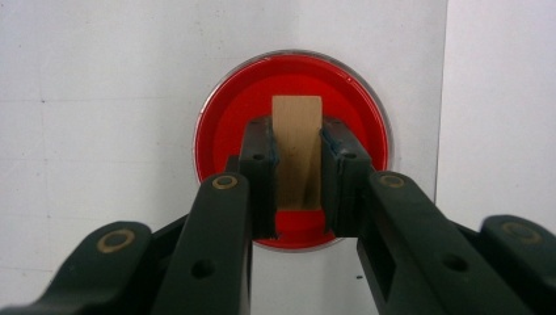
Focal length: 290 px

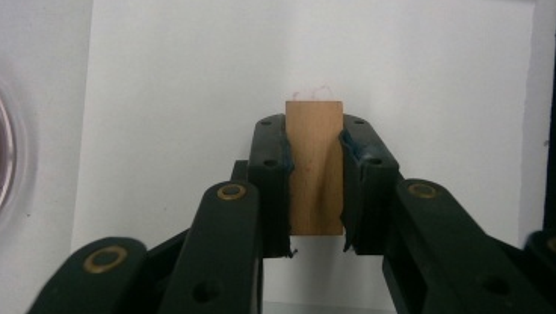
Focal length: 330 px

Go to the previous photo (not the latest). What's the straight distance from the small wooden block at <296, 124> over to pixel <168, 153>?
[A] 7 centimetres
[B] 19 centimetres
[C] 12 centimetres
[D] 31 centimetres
A
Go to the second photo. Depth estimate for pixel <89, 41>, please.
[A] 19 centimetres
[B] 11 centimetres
B
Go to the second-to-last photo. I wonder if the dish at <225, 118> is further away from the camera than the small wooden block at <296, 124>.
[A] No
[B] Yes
B
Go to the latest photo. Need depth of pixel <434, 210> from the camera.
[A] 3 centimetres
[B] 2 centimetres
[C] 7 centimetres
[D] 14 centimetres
C
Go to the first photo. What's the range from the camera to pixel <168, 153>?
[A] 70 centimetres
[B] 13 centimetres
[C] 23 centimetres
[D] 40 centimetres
B
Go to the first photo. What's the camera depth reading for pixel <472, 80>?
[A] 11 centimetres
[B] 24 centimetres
A
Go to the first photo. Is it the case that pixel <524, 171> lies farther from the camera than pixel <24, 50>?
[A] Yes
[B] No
B
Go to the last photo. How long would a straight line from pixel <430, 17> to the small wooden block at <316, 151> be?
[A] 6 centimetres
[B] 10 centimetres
A
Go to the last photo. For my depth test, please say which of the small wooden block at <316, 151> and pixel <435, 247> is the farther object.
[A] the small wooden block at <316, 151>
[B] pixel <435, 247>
A
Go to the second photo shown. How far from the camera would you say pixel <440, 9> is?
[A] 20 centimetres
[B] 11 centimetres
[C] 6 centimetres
B
